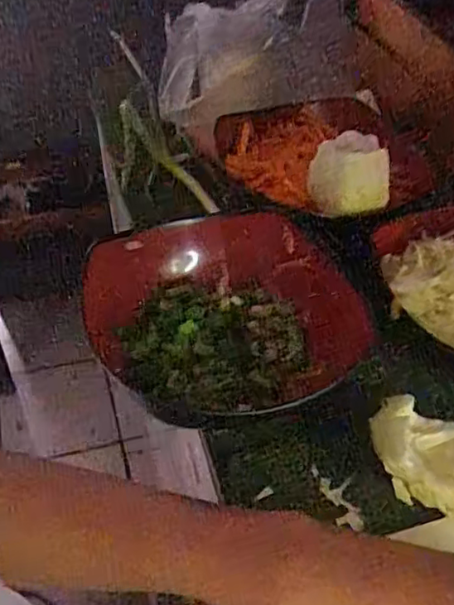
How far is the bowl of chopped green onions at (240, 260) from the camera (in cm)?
44.5
